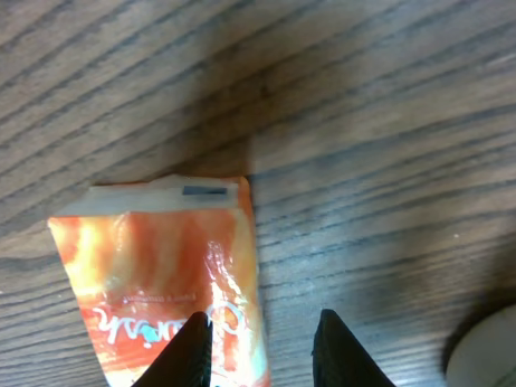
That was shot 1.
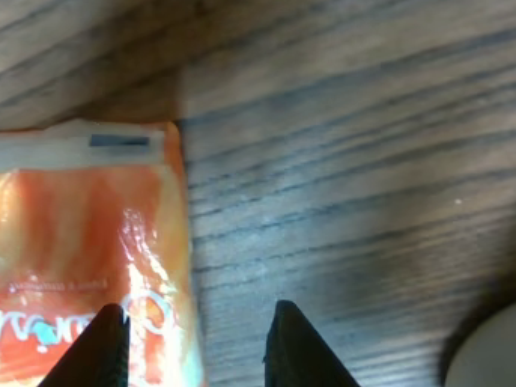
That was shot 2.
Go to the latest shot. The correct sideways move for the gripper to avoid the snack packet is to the right.
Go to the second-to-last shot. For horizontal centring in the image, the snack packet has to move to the right.
